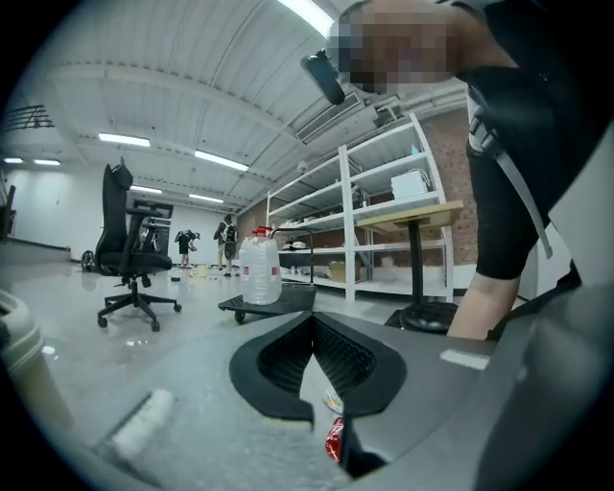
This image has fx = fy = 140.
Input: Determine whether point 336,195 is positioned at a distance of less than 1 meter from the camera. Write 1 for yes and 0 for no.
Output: 0
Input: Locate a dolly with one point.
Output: 288,303
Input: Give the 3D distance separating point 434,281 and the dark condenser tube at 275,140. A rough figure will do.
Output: Not found.
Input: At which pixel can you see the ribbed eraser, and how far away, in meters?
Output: Not in this picture.
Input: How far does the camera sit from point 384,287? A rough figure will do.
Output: Roughly 1.4 meters.
